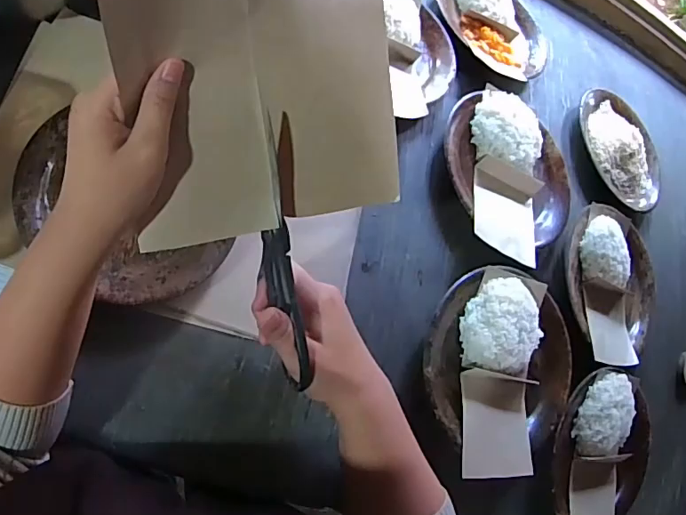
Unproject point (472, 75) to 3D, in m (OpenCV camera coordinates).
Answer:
(0.165, -0.202, 0.618)

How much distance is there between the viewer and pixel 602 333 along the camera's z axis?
1.923 ft

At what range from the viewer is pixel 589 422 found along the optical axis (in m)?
0.538

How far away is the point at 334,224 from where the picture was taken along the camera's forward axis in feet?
1.656

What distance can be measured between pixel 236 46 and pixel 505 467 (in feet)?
1.415

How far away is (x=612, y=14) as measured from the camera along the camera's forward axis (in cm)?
82.9

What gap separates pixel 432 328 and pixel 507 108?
0.266 metres

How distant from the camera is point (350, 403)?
1.237 feet

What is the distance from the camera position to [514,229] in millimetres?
564

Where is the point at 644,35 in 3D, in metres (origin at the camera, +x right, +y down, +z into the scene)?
(0.607, -0.353, 0.863)

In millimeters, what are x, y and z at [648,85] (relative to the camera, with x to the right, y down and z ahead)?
(575, -253, 841)

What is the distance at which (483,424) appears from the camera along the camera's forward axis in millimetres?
491

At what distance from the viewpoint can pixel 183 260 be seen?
429 mm

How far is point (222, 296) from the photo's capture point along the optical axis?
0.446 meters
